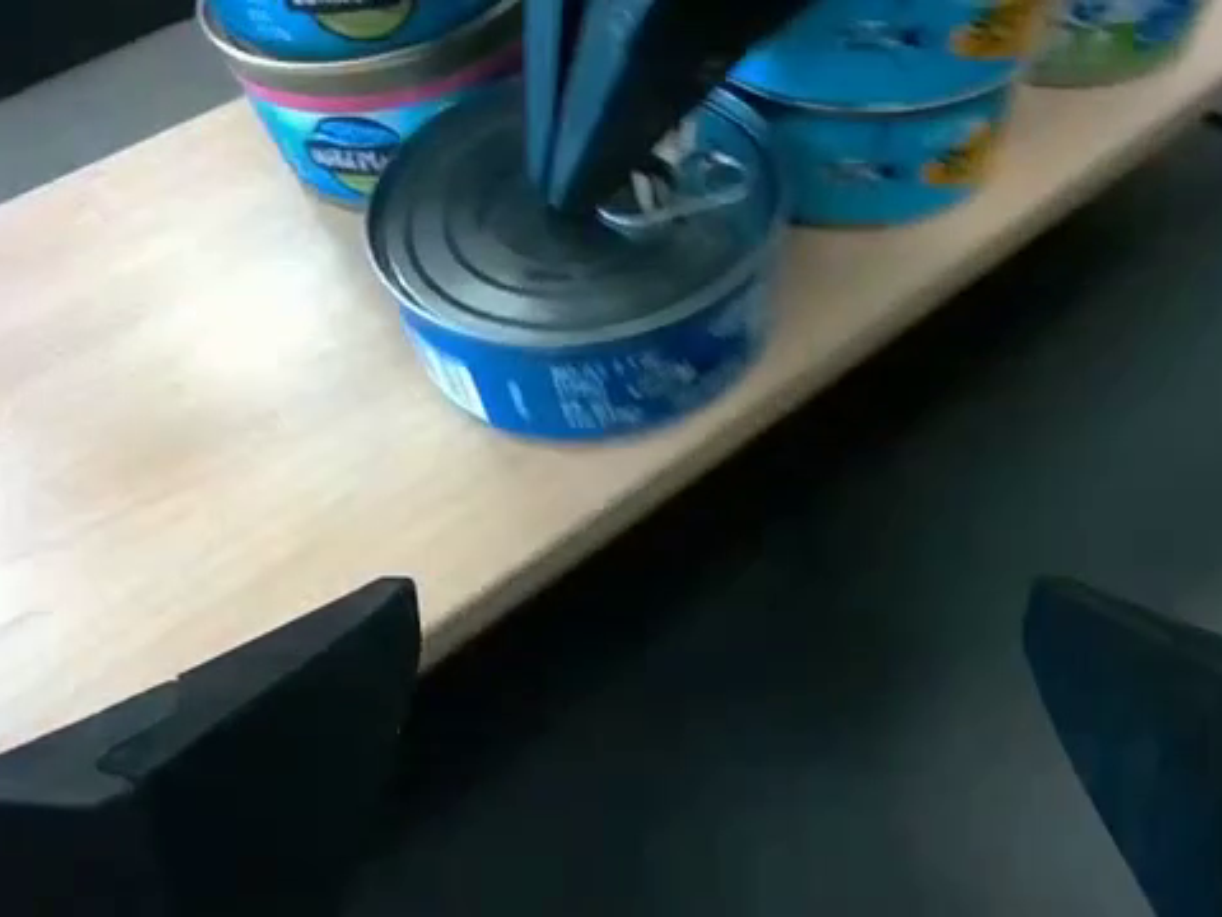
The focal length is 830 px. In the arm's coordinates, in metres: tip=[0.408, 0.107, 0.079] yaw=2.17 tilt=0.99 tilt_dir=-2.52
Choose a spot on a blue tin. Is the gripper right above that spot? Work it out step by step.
Blue tin: pixel (574, 304)
Going straight down, the gripper lands at: (715, 783)
Offset right in the image ≈ -0.025 m
Offset up in the image ≈ 0.068 m
Image right, in the arm's axes = (cos(yaw), sin(yaw)) = (cos(2.17), sin(2.17)) = (-0.564, 0.826)
Image up, in the arm's axes = (-sin(yaw), cos(yaw)) = (-0.826, -0.564)
Move = offset right × image right + offset up × image up = -0.025 × (-0.564, 0.826) + 0.068 × (-0.826, -0.564) = (-0.042, -0.059) m
Target = tip + move = (0.408, 0.107) + (-0.042, -0.059) = (0.366, 0.048) m
Length of the move = √((-0.042)² + (-0.059)²) = 0.072 m
Lined up (within 0.02 m)? 0.072 ≥ 0.02, so no
